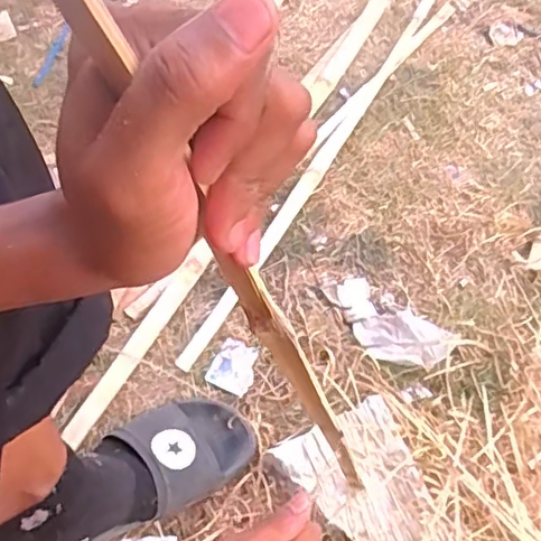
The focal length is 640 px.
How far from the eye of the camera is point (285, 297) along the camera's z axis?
811 mm

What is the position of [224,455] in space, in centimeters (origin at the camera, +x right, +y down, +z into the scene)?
(-4.8, 19.3, 68.7)

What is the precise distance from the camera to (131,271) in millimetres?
192

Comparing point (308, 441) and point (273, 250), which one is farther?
point (273, 250)

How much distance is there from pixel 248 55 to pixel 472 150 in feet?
2.807

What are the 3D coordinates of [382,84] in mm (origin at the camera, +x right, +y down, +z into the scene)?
(177, -294, 998)

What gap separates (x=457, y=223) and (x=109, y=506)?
56.6cm

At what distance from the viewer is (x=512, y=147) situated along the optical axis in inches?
37.28

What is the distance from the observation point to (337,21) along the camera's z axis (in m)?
1.070

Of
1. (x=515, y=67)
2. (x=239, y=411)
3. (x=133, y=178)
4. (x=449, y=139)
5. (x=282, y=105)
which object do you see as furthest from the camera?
(x=515, y=67)

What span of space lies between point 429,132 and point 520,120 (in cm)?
15.7

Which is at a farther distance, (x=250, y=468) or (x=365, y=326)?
(x=365, y=326)

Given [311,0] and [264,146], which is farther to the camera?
[311,0]

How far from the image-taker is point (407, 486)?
627 mm

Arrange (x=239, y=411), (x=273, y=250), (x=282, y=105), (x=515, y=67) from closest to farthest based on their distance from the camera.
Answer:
(x=282, y=105) < (x=239, y=411) < (x=273, y=250) < (x=515, y=67)

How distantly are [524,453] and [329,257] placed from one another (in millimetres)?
328

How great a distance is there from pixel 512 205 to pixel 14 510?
2.333 feet

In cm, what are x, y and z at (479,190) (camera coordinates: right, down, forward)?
(29.9, -11.4, 90.3)

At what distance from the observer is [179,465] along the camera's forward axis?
0.645 m

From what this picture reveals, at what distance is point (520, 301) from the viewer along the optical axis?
80.5 centimetres

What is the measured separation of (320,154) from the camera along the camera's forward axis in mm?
900

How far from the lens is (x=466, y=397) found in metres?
0.729
